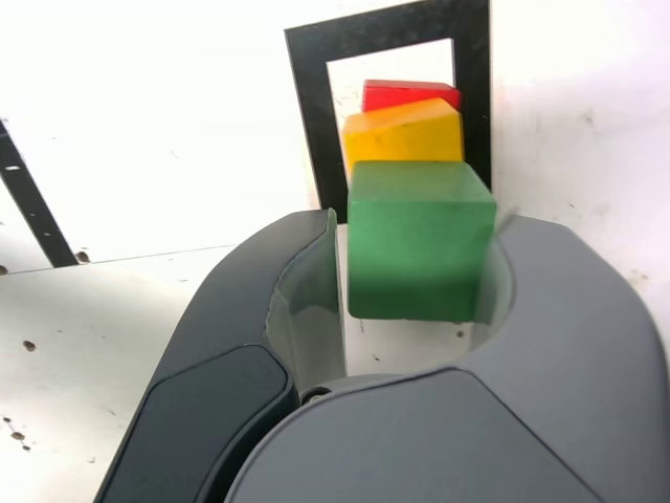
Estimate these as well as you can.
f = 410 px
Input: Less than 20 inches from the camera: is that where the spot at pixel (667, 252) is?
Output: yes
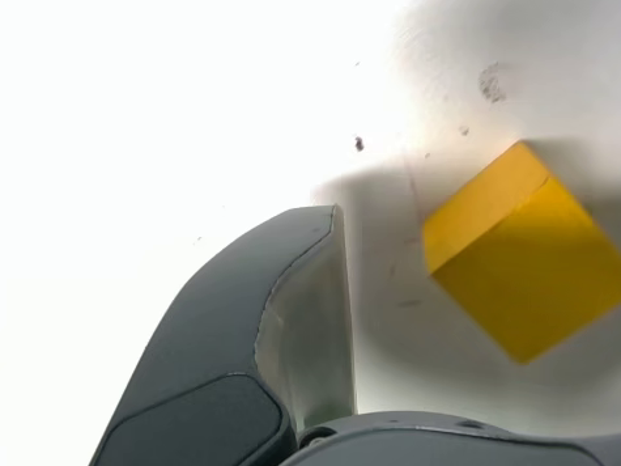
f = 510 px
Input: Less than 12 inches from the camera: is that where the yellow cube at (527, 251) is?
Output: yes
